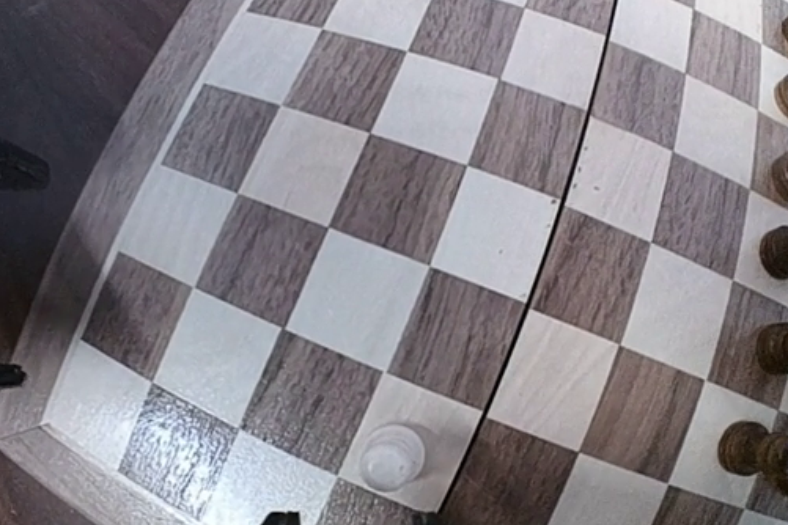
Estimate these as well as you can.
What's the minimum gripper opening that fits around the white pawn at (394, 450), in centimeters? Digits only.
1.6
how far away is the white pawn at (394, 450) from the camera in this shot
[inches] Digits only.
5.2
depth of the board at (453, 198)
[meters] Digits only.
0.145
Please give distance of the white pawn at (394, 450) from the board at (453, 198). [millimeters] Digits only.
70
